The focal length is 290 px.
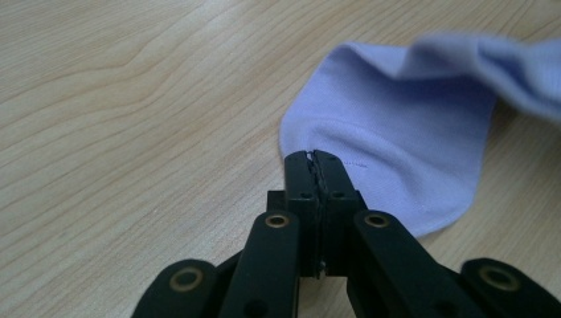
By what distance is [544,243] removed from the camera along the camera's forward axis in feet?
0.356

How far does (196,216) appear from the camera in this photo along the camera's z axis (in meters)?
0.107

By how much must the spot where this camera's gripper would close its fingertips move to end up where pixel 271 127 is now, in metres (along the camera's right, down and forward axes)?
(-0.013, -0.021, 0.013)

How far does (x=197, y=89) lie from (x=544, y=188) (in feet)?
0.511

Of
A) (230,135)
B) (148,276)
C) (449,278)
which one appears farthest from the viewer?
(230,135)

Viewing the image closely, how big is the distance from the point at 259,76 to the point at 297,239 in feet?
0.315

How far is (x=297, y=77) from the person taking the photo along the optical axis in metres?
0.140

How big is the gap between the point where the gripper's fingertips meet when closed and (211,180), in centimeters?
3.7

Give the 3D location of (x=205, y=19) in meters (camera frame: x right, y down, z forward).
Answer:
(-0.041, -0.076, 0.155)

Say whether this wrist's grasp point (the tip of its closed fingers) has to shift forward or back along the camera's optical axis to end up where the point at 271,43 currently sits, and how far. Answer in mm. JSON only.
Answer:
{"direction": "forward", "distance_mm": 36}

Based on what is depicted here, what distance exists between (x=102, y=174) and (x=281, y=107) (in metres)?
0.079

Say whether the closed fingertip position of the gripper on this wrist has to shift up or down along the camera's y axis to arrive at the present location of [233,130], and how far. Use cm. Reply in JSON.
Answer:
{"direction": "up", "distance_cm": 2.0}

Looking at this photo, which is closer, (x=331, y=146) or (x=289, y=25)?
(x=331, y=146)

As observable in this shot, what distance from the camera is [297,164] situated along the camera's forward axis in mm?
91

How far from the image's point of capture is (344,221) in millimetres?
74

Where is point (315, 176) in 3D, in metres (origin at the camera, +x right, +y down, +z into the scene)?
(0.010, 0.005, 0.086)

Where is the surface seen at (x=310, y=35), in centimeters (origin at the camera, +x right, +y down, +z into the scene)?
(1.6, -6.6, 15.3)

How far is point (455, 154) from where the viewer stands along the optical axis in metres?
0.105

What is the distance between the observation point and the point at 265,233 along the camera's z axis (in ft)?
0.215

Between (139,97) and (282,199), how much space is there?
8.8 cm

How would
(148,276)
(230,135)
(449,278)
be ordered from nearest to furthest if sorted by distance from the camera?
(449,278), (148,276), (230,135)

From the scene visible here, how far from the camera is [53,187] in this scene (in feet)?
0.360

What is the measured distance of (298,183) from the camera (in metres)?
0.082

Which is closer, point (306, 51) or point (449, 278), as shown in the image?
point (449, 278)

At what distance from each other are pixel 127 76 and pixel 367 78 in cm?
11.0

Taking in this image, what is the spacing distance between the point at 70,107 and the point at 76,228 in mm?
56

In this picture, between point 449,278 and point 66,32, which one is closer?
point 449,278
